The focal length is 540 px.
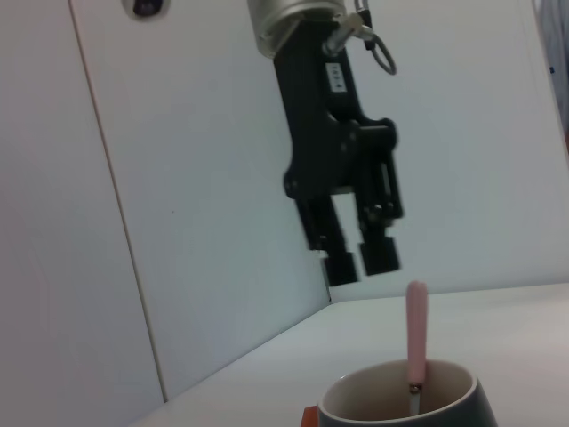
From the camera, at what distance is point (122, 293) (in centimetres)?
59.9

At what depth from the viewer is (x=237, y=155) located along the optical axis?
803 millimetres

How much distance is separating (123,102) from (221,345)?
330mm

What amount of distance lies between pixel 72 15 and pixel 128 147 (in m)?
0.15

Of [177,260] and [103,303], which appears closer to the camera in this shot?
[103,303]

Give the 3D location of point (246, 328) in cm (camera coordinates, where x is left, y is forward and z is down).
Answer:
(4.4, 75.7, 15.8)

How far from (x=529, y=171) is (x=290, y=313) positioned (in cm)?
39.8

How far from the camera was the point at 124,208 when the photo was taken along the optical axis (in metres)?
0.62

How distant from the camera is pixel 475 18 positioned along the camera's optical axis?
73.6 cm

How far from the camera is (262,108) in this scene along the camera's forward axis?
875 mm

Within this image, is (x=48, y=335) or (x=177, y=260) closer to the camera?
(x=48, y=335)

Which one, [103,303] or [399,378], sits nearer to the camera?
[399,378]

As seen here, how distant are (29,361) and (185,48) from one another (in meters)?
0.45

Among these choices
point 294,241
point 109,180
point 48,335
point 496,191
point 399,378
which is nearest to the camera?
point 399,378

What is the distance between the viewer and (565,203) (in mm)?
708

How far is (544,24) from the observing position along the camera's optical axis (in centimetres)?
71.0

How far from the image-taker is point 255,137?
0.85m

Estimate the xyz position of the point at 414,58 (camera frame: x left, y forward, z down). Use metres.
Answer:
(-0.198, 0.793, -0.229)

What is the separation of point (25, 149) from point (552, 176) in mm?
629

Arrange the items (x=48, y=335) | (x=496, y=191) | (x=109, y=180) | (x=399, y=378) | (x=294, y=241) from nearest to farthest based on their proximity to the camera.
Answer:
(x=399, y=378) → (x=48, y=335) → (x=109, y=180) → (x=496, y=191) → (x=294, y=241)

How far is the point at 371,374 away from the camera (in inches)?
11.22

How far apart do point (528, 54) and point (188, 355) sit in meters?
0.58

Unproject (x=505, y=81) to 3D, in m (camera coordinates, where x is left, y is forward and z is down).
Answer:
(-0.301, 0.726, -0.178)
